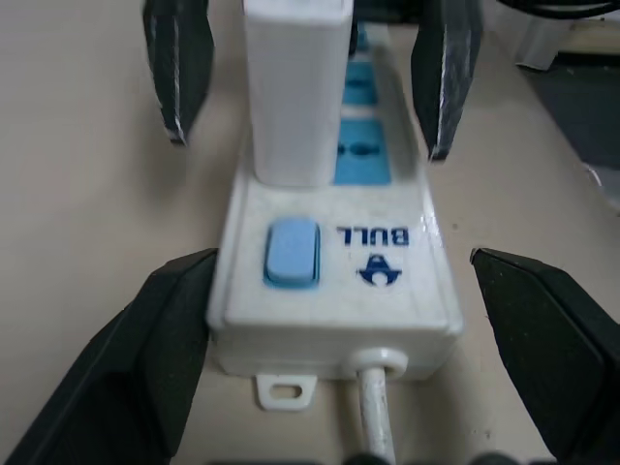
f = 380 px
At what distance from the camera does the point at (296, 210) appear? roughly 101 millimeters
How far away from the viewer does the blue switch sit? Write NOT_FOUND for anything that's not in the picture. roughly 89 millimeters
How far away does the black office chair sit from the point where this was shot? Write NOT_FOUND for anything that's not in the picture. NOT_FOUND
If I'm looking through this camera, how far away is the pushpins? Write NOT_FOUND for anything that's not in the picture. NOT_FOUND
